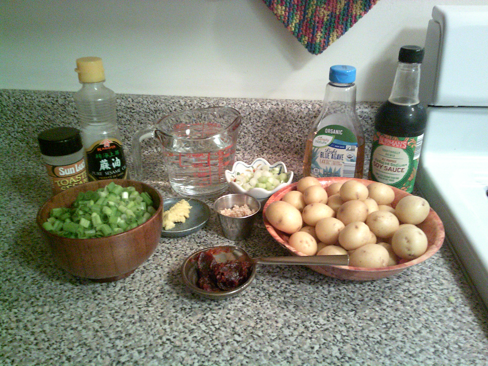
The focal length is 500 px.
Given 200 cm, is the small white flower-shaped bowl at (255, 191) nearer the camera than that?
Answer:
yes
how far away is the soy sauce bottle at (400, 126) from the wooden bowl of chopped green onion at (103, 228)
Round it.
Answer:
About 41 cm, straight-line.
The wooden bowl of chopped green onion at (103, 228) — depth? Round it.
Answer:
It's 59 cm away.
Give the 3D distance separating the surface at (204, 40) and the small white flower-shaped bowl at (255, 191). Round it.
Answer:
28 cm or so.
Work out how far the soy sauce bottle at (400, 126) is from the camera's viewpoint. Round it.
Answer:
Its depth is about 68 cm.
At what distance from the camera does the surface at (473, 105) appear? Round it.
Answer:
Close to 74 cm.
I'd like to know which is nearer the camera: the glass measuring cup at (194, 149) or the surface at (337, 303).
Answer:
It's the surface at (337, 303).
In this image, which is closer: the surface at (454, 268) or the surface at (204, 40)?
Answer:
The surface at (454, 268), I think.
